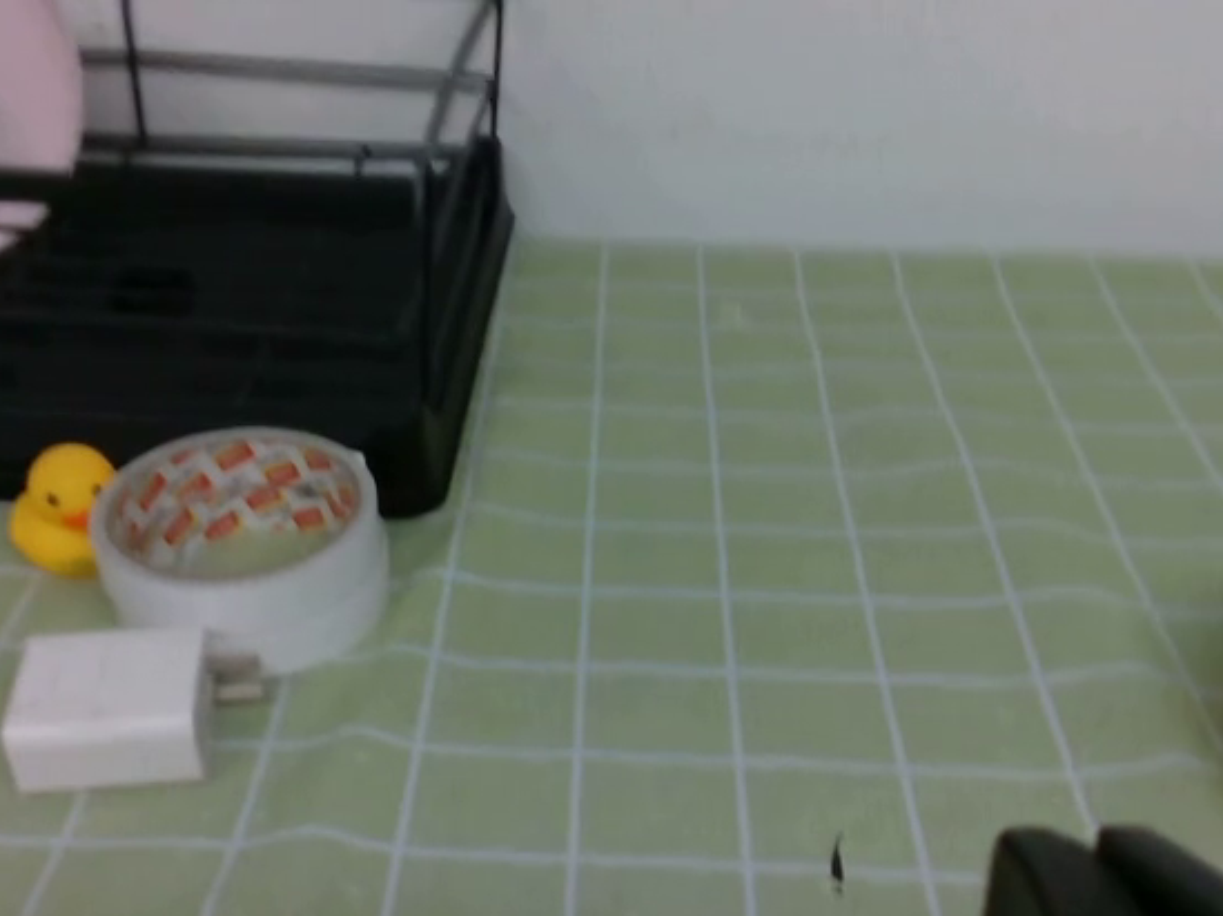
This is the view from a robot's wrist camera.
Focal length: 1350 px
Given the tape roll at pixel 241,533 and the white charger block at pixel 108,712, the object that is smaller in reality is the white charger block.
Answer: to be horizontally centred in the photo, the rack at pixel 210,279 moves right.
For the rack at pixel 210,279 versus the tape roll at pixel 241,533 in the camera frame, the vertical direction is up.
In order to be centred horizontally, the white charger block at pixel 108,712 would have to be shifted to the right.
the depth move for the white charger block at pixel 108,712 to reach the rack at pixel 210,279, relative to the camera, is farther
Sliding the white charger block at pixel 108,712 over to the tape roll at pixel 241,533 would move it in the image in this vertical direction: up.
